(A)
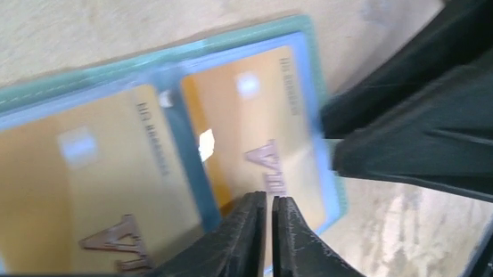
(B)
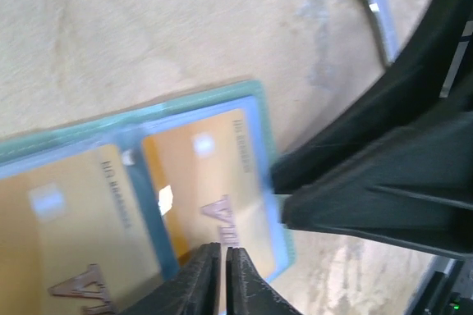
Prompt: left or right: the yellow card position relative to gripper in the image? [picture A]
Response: Left

